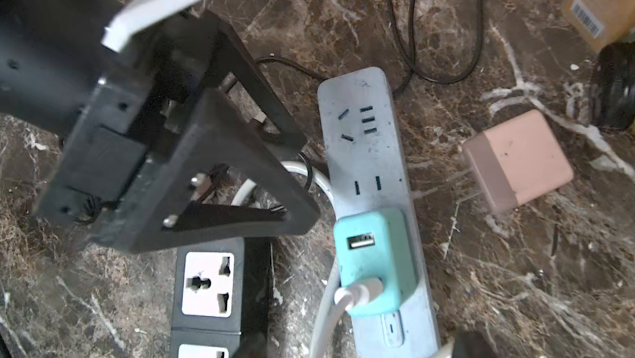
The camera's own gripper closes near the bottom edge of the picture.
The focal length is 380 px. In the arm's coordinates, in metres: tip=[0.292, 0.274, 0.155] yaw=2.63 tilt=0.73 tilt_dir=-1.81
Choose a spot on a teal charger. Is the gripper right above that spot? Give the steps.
Teal charger: at (372, 262)
Spot straight below the gripper: (402, 305)
Offset right in the image ≈ -0.012 m
Offset up in the image ≈ 0.016 m
Image right, in the arm's axes = (cos(yaw), sin(yaw)) = (cos(2.63), sin(2.63)) = (-0.872, 0.490)
Image up, in the arm's axes = (-sin(yaw), cos(yaw)) = (-0.490, -0.872)
Move = offset right × image right + offset up × image up = -0.012 × (-0.872, 0.490) + 0.016 × (-0.490, -0.872) = (0.003, -0.020) m
Target = tip + move = (0.292, 0.274) + (0.003, -0.020) = (0.295, 0.254) m
Length of the move = √(0.003² + (-0.020)²) = 0.02022 m
Lined up (within 0.02 m)? 0.02022 ≥ 0.02, so no
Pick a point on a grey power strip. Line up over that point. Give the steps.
Grey power strip: at (362, 126)
Spot straight below the gripper: (402, 305)
Offset right in the image ≈ -0.029 m
Offset up in the image ≈ 0.084 m
Image right, in the arm's axes = (cos(yaw), sin(yaw)) = (cos(2.63), sin(2.63)) = (-0.872, 0.490)
Image up, in the arm's axes = (-sin(yaw), cos(yaw)) = (-0.490, -0.872)
Move = offset right × image right + offset up × image up = -0.029 × (-0.872, 0.490) + 0.084 × (-0.490, -0.872) = (-0.016, -0.087) m
Target = tip + move = (0.292, 0.274) + (-0.016, -0.087) = (0.276, 0.187) m
Length of the move = √((-0.016)² + (-0.087)²) = 0.088 m
Lined up already (within 0.02 m)? 0.088 ≥ 0.02, so no
